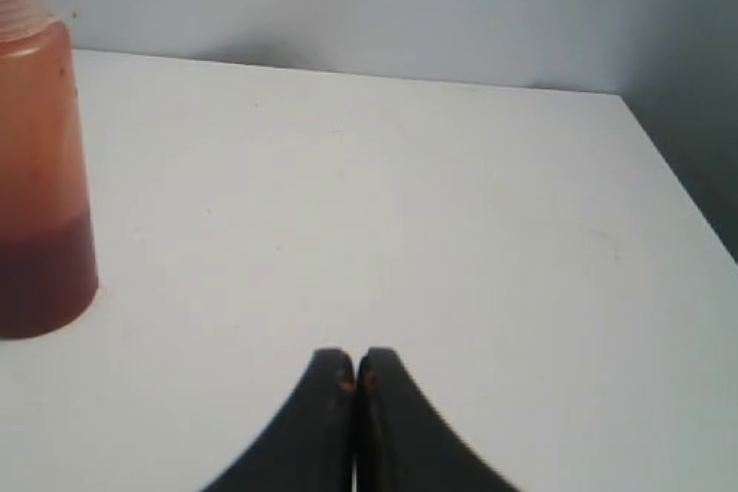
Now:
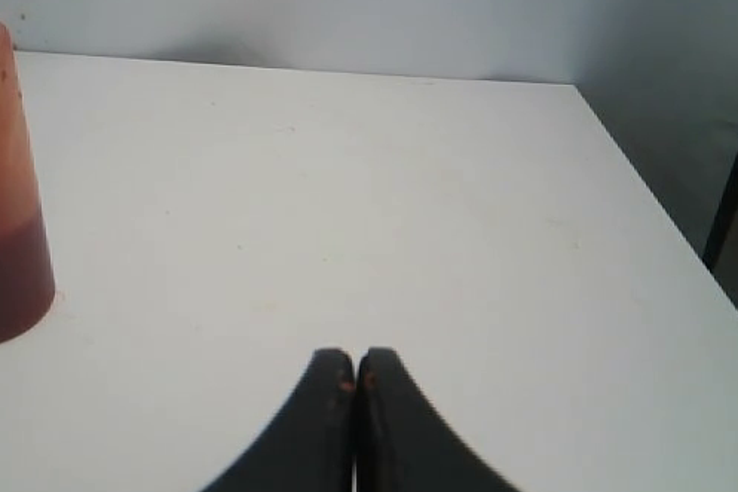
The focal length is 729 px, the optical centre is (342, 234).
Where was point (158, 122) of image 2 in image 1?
[202, 121]
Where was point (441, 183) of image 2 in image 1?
[482, 190]
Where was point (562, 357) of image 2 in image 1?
[601, 371]
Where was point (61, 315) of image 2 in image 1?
[103, 309]
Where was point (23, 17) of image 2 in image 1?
[74, 15]
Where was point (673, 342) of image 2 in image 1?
[717, 360]
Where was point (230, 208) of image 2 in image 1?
[271, 209]
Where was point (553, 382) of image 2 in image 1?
[592, 396]
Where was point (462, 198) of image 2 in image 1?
[503, 206]
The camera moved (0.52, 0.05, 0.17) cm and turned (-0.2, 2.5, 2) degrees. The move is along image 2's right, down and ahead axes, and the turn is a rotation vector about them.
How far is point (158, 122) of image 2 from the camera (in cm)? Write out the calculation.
Same point in image 1: (202, 121)
Lens distortion: small
With the camera's turn undone = (202, 121) rotated by (0.2, -2.5, -2) degrees = (165, 123)
Shift in x = 165 − 158 = 7 px, too small to triangulate
Depth ≈ 59.1 cm
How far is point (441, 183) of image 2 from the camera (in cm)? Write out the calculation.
Same point in image 1: (482, 190)
Lens distortion: small
With the camera's turn undone = (482, 190) rotated by (0.2, -2.5, -2) degrees = (448, 184)
Shift in x = 448 − 441 = 7 px, too small to triangulate
Depth ≈ 54.5 cm
